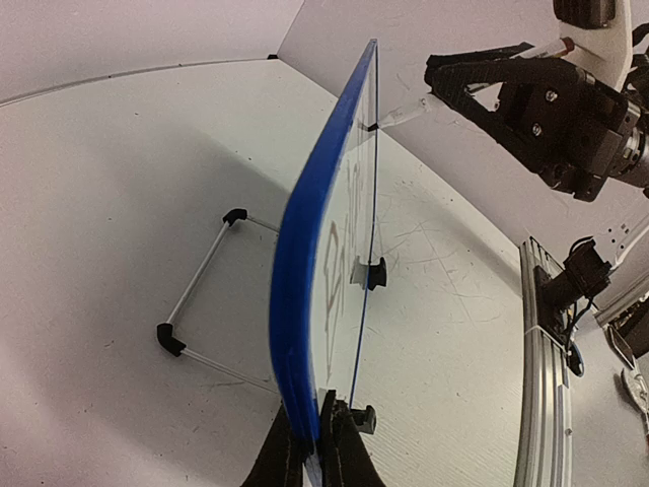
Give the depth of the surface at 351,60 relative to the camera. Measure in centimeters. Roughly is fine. 72 cm
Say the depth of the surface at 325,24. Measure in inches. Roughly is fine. 28 in
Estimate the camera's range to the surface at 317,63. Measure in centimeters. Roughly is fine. 76 cm
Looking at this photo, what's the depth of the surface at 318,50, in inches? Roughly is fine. 29 in
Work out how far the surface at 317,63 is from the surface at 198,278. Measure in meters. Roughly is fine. 0.67 m
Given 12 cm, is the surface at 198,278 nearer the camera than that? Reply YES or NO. NO
